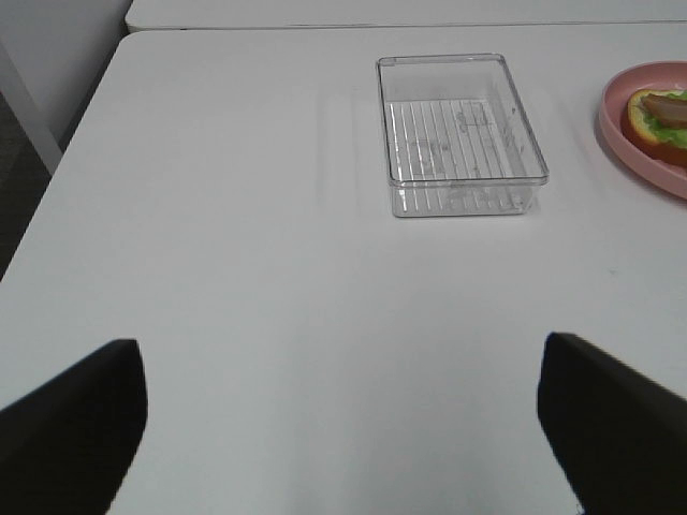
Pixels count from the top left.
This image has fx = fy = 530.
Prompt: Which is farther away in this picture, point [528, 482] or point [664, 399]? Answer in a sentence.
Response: Point [528, 482] lies farther out.

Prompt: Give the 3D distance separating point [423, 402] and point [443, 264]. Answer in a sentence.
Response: I'd say 12.3 cm.

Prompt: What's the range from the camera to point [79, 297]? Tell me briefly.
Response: 42.4 cm.

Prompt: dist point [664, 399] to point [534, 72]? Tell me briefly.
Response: roughly 60.0 cm

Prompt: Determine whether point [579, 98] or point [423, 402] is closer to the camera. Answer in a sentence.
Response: That's point [423, 402].

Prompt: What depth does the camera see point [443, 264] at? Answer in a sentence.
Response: The depth is 44.2 cm.

